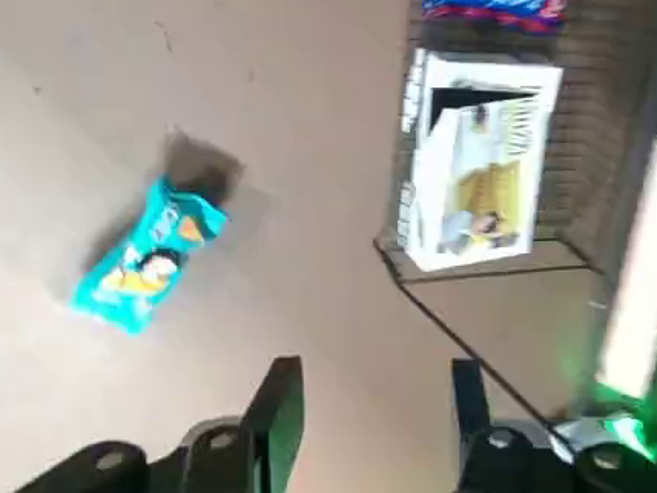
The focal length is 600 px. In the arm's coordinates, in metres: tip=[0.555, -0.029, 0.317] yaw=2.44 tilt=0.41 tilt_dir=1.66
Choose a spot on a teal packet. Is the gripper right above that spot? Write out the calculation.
Teal packet: at (135, 277)
Going straight down, the gripper lands at: (273, 94)
Offset right in the picture ≈ -0.106 m
Offset up in the picture ≈ -0.108 m
Picture right, in the arm's axes = (cos(yaw), sin(yaw)) = (cos(2.44), sin(2.44)) = (-0.764, 0.645)
Picture up, in the arm's axes = (-sin(yaw), cos(yaw)) = (-0.645, -0.764)
Move = offset right × picture right + offset up × picture up = -0.106 × (-0.764, 0.645) + (-0.108) × (-0.645, -0.764) = (0.151, 0.014) m
New position = tip + move = (0.555, -0.029) + (0.151, 0.014) = (0.706, -0.015) m
Length of the move = √(0.151² + 0.014²) = 0.152 m
Lined up (within 0.02 m)? 0.152 ≥ 0.02, so no
